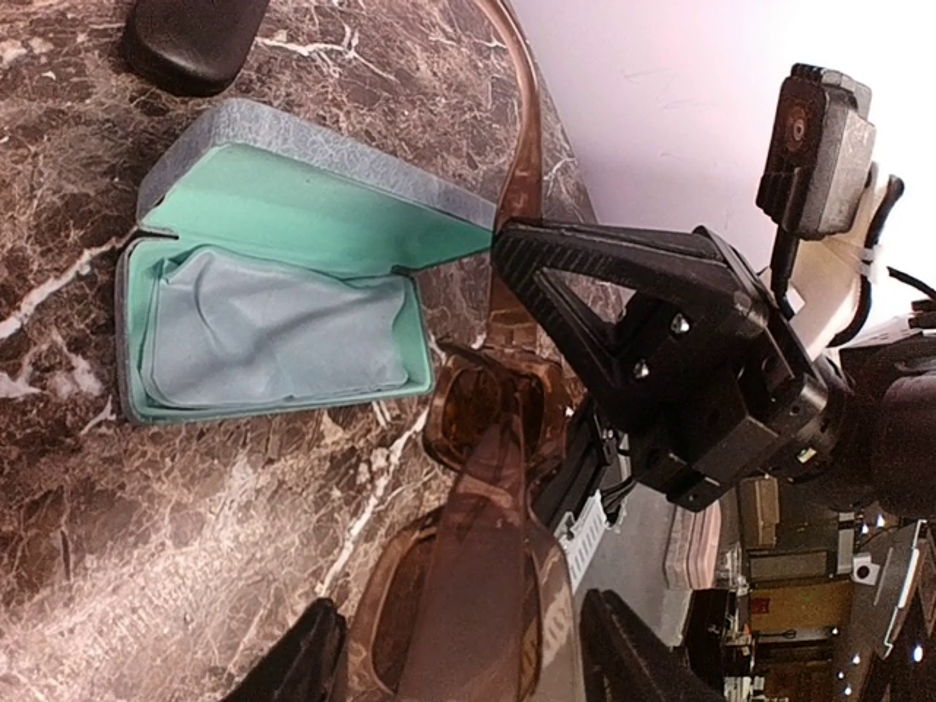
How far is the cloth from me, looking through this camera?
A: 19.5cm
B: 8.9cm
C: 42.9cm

A

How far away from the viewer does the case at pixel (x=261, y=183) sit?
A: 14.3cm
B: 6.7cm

A

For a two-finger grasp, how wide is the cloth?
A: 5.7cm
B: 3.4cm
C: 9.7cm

A

